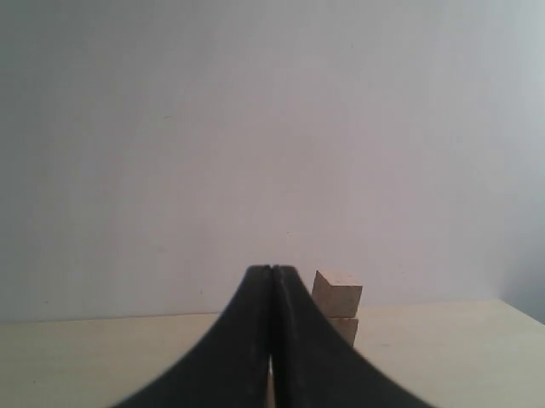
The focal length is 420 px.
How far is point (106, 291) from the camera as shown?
2.330 feet

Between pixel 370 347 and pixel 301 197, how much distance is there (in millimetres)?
302

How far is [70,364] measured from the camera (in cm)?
60.1

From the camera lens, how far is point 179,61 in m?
0.653

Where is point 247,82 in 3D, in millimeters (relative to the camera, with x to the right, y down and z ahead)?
(-40, -171, 700)

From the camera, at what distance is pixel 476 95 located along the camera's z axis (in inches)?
34.25

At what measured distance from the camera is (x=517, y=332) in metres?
0.932

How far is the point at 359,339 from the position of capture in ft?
2.602

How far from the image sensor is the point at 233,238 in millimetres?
766

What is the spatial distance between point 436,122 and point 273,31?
1.277 feet

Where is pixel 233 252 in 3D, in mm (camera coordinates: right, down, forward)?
(-69, 126, 774)

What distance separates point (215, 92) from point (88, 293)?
39.4 centimetres

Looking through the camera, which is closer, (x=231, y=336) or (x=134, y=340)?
(x=231, y=336)

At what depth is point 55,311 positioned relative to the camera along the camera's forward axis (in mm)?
689

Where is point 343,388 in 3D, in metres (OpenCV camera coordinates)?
(0.011, 0.030, 0.063)

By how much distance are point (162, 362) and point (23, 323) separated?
0.785 feet

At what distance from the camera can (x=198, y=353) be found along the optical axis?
0.073m

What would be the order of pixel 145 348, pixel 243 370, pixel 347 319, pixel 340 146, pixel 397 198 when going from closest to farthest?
pixel 243 370 < pixel 347 319 < pixel 145 348 < pixel 340 146 < pixel 397 198

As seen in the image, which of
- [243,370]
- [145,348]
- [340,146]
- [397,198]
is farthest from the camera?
[397,198]

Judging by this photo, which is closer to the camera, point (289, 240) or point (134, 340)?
point (134, 340)

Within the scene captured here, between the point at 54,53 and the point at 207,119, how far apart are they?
234 millimetres

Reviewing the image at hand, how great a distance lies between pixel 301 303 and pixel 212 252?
0.682 metres
